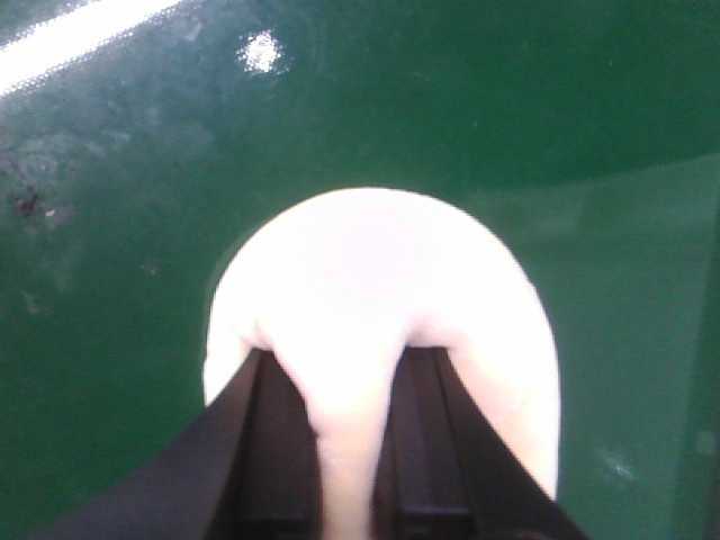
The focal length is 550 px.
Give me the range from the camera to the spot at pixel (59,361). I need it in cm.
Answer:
16.6 cm.
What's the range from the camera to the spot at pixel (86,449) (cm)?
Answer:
16.8 cm.
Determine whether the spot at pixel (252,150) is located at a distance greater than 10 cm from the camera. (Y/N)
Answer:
Y.
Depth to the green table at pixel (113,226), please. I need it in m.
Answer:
0.166 m.
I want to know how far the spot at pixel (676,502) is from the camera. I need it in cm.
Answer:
19.2 cm.
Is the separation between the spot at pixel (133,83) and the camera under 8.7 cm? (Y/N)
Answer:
N.
